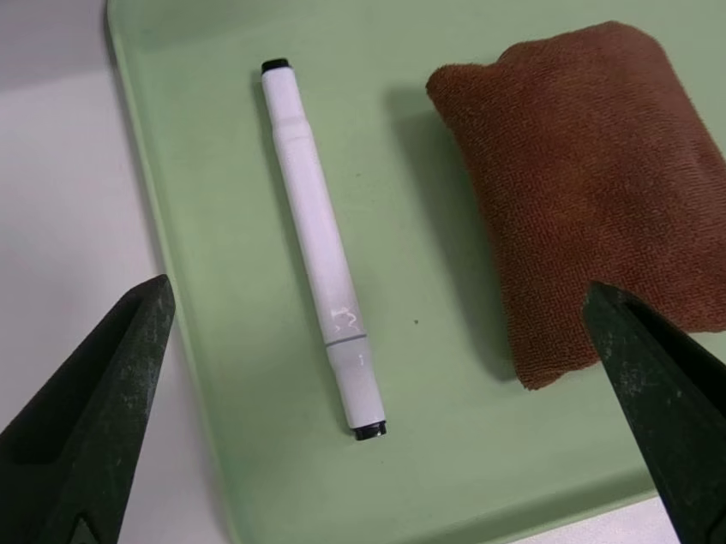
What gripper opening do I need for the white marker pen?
Around 1.6 cm
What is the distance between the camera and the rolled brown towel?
Around 17.9 cm
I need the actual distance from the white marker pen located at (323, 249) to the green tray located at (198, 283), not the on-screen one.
Around 5.1 cm
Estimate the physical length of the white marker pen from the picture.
Around 15.0 cm
